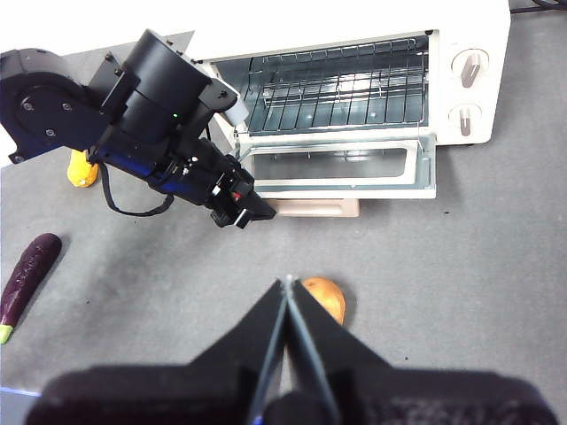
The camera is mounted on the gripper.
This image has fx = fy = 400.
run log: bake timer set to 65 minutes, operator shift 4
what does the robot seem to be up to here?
It seems to be working with the open toaster oven, maybe handling its door.
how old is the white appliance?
Can't tell its age from a photo.
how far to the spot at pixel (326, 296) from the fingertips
30.9 cm
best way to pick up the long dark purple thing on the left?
gently, around its middle
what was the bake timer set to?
65 minutes
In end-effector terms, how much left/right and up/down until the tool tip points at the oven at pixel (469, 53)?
18.4 cm right and 7.4 cm up
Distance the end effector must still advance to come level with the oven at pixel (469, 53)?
32.6 cm
